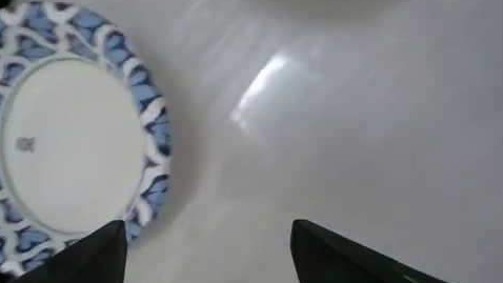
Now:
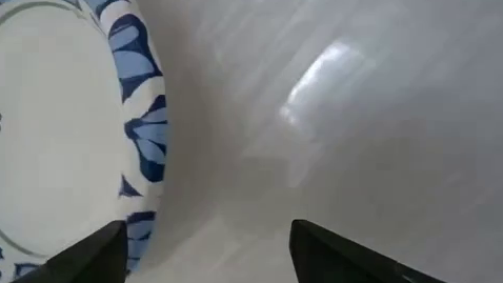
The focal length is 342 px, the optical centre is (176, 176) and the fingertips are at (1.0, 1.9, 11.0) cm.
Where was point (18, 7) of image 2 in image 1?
[45, 63]
